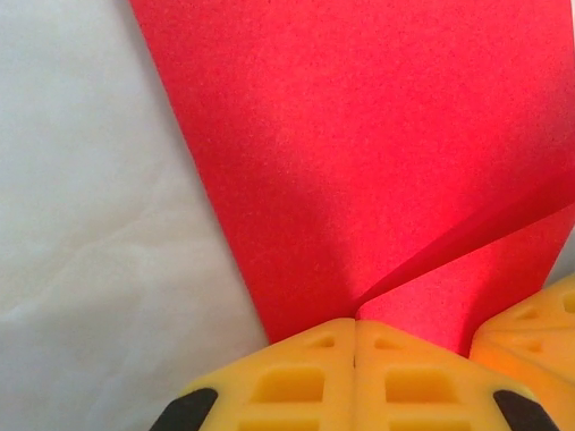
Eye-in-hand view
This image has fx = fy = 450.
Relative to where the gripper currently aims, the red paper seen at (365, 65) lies 2 millimetres right and 55 millimetres up.
